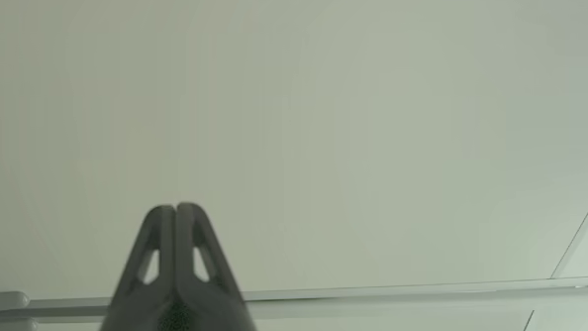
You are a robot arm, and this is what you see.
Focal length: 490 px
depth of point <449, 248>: 0.94 m
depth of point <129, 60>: 0.64 m
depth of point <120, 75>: 0.64 m
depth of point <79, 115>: 0.66 m
